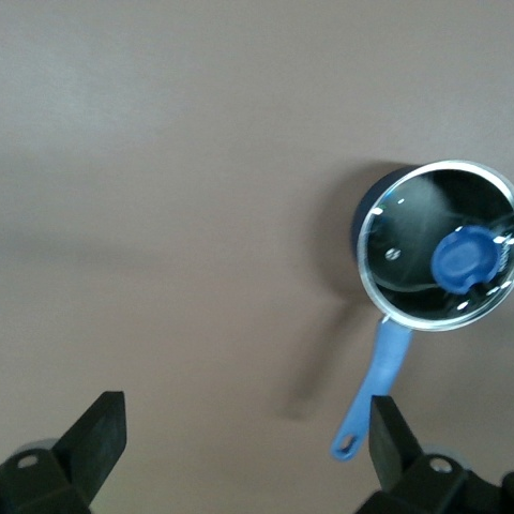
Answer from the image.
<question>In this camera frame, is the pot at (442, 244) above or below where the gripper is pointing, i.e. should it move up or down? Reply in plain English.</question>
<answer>Should be up.</answer>
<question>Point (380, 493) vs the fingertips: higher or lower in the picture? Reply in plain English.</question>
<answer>Point (380, 493) is lower in the picture.</answer>
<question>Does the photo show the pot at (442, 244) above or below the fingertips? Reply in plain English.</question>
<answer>The pot at (442, 244) appears above the fingertips in the photo.</answer>
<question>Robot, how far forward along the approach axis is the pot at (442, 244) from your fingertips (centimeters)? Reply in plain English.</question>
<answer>Approx. 20.9 cm.</answer>
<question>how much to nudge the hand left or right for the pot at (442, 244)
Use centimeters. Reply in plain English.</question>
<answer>15.9 cm to the right.</answer>
